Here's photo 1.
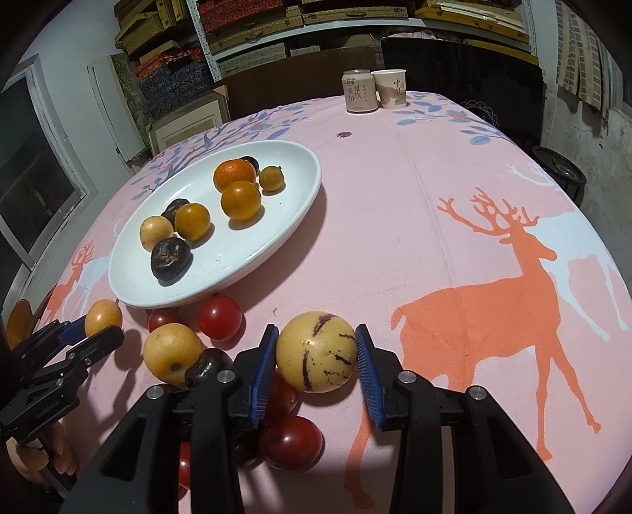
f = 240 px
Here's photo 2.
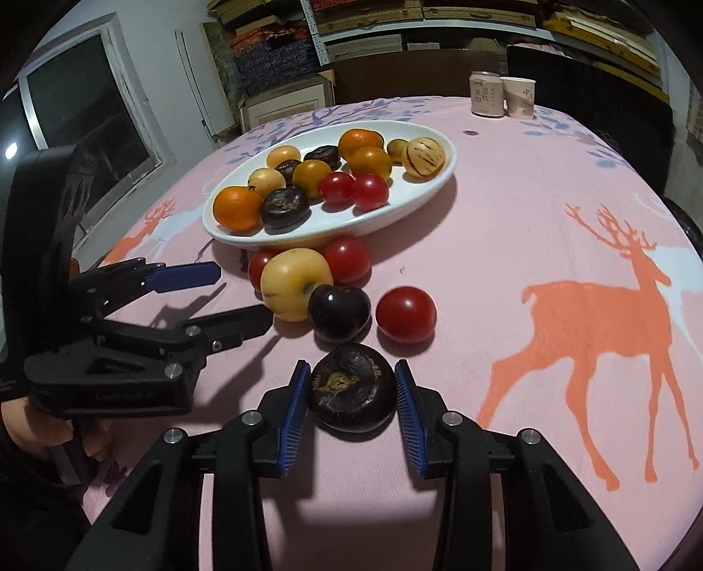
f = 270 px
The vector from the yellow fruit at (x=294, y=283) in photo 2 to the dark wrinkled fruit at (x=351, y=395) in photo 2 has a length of 6.7 cm.
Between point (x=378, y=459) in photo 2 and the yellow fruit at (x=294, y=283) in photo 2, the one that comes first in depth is point (x=378, y=459) in photo 2.
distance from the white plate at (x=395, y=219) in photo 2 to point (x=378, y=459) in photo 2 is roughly 14.3 cm
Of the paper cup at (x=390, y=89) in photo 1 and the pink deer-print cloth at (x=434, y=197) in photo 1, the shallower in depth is the pink deer-print cloth.
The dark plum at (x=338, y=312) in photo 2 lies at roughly 13.3 cm from the camera.
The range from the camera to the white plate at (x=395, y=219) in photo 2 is 17.3 cm.
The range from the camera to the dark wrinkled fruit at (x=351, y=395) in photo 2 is 10.5 cm.
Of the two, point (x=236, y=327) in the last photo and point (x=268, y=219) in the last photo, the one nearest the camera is point (x=236, y=327) in the last photo.
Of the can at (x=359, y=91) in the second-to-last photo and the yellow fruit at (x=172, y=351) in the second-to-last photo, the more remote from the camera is the can.
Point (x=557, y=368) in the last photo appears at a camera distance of 10.6 cm.
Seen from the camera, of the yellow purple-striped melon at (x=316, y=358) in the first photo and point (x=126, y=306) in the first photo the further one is point (x=126, y=306) in the first photo.
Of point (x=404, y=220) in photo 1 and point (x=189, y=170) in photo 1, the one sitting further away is point (x=189, y=170) in photo 1.
